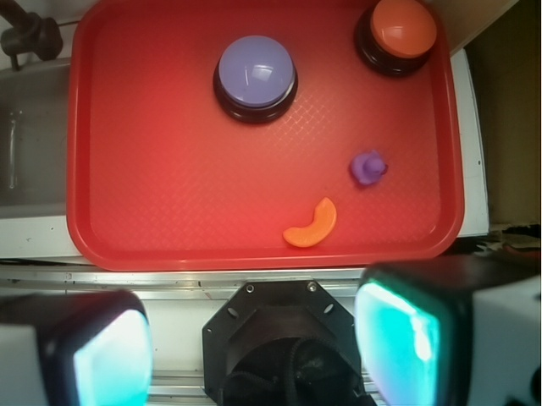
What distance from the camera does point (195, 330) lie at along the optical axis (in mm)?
278

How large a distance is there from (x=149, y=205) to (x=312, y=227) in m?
0.167

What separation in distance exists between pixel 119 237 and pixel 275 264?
161mm

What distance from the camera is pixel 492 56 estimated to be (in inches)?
10.83

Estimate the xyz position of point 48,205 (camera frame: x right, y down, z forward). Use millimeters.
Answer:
(-222, -2, 284)

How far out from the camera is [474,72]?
29.8cm

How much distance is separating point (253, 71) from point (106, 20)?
187 mm

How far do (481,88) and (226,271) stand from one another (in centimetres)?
34.9

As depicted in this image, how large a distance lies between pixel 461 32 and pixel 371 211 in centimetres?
20.5

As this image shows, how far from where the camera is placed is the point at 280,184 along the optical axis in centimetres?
28.9

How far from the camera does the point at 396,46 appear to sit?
26.5 cm

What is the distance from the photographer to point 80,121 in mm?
280

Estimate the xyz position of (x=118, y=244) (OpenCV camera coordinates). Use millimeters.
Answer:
(-142, 38, 282)

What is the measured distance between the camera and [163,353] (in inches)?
10.86

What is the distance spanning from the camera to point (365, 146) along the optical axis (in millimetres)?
293

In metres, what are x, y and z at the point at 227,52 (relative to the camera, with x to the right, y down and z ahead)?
(-0.029, -0.149, 0.265)

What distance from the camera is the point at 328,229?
277 mm

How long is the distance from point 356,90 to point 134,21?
25.7 cm
